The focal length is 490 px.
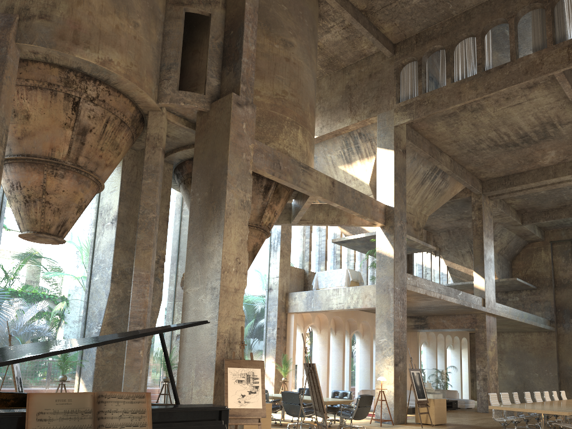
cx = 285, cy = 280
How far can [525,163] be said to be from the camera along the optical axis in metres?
18.5

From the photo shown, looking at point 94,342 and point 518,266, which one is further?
point 518,266

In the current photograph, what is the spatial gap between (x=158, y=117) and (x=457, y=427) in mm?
10954

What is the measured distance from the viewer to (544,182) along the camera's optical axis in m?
18.9

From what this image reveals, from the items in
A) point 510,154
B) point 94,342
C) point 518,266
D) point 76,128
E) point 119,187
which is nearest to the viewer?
point 94,342

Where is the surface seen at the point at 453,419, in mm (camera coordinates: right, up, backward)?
(5386, -4454, -15805)

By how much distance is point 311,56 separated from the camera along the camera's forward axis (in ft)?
42.5

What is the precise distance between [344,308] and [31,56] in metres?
10.7

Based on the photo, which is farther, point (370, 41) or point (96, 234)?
point (370, 41)

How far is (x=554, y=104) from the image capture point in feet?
47.4

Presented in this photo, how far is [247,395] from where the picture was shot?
806cm

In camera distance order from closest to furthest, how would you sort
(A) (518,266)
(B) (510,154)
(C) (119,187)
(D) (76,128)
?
(D) (76,128) → (C) (119,187) → (B) (510,154) → (A) (518,266)

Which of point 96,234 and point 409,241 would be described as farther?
point 409,241

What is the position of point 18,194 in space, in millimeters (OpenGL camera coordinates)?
(-4826, 1557, -8863)

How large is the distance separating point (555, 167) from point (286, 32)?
478 inches

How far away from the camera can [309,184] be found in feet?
39.6

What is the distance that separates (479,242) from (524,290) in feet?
30.3

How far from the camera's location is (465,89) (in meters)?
13.5

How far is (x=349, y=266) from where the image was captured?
815 inches

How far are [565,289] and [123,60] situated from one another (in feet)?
83.3

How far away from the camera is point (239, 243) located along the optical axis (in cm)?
900

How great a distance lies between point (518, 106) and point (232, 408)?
12.6m

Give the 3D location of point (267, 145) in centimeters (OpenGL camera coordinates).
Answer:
(-42, 305, -1107)
